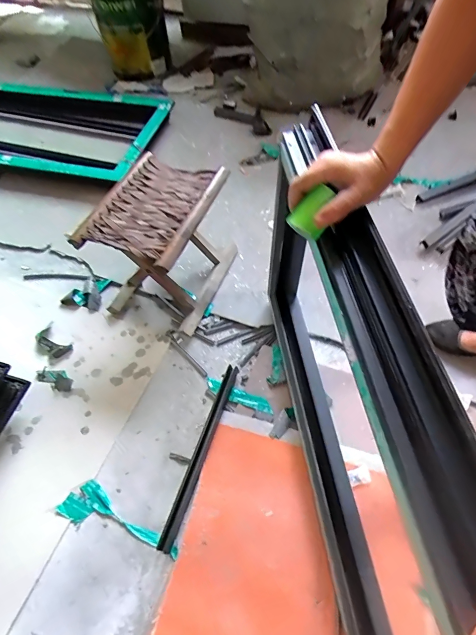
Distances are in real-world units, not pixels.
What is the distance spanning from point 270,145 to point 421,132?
0.997 meters

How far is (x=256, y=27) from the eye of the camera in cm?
115.5

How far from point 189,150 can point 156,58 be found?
1.582 feet

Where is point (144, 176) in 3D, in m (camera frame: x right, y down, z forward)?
(-0.222, -0.334, 0.880)

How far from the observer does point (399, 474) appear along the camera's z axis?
325 millimetres

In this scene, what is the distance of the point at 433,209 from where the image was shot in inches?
45.49

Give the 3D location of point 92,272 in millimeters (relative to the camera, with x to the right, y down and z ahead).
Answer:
(-420, -130, 1072)

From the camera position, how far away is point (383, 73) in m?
1.517

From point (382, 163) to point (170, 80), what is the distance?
1.504m

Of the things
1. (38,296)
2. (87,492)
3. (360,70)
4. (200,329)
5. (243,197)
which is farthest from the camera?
(360,70)

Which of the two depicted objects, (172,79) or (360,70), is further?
(172,79)

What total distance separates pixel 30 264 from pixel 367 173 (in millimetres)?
1021

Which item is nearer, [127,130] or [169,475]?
[169,475]

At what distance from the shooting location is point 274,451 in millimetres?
776

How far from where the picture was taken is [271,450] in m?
0.777

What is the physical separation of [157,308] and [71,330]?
0.747ft

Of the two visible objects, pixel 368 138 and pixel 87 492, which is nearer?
pixel 87 492

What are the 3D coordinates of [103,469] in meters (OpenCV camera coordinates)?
(-0.284, 0.321, 0.784)

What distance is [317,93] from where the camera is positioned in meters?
1.328

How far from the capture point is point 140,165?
885 mm

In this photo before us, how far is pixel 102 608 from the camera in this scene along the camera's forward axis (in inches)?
25.87

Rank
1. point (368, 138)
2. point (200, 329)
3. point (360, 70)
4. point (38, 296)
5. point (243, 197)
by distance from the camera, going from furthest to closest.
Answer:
1. point (368, 138)
2. point (360, 70)
3. point (243, 197)
4. point (38, 296)
5. point (200, 329)

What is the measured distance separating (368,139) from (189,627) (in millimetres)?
1629
